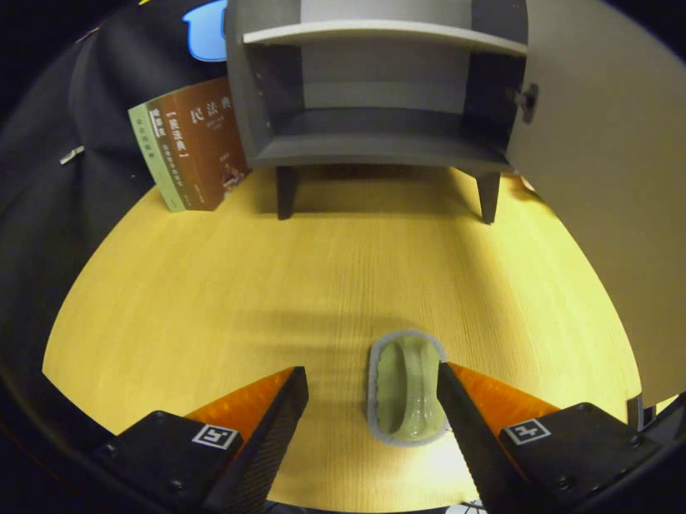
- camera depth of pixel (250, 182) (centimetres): 49
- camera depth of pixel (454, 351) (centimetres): 22
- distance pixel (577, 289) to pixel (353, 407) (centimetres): 31
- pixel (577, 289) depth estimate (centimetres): 25
